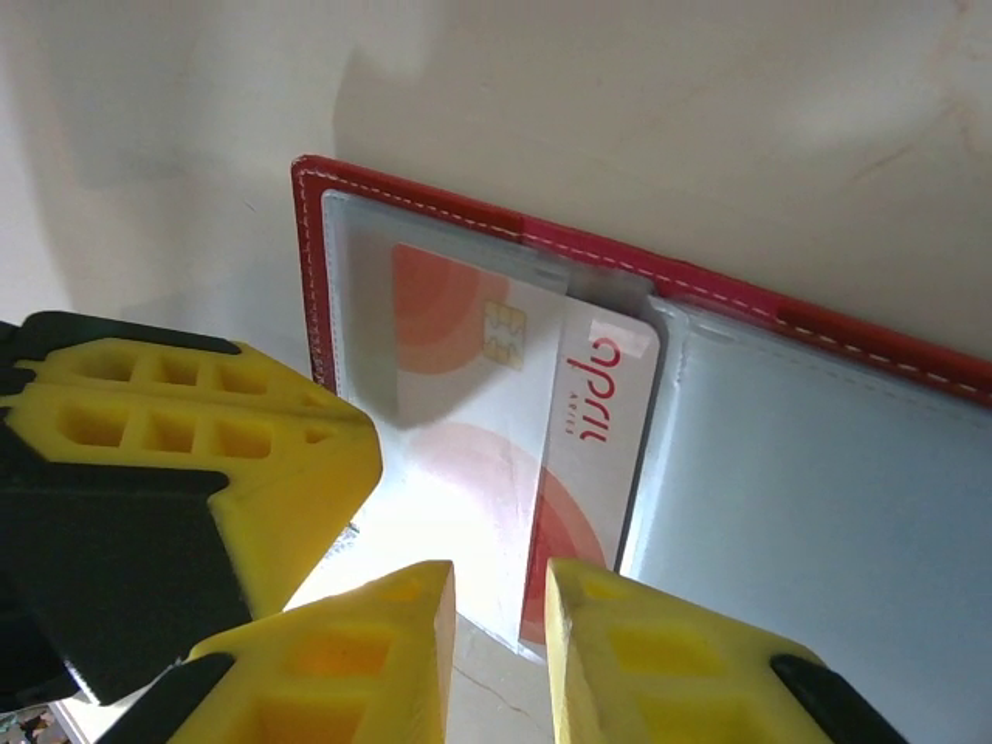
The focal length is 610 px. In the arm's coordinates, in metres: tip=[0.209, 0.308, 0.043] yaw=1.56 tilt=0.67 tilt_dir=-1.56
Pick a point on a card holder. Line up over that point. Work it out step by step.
Card holder: at (808, 495)
Where the gripper would land: (580, 512)
Gap right in the image ≈ 0.035 m
Gap up in the image ≈ 0.020 m
Image right, in the arm's axes = (cos(yaw), sin(yaw)) = (cos(1.56), sin(1.56)) = (0.011, 1.000)
Image up, in the arm's axes = (-sin(yaw), cos(yaw)) = (-1.000, 0.011)
Move = gap right * image right + gap up * image up = 0.035 * (0.011, 1.000) + 0.020 * (-1.000, 0.011) = (-0.020, 0.035) m
Goal = tip + move = (0.209, 0.308) + (-0.020, 0.035) = (0.189, 0.343) m
Distance to move = sqrt((-0.020)^2 + 0.035^2) = 0.040 m
Lined up before the move (within 0.02 m)? 0.040 >= 0.02, so no
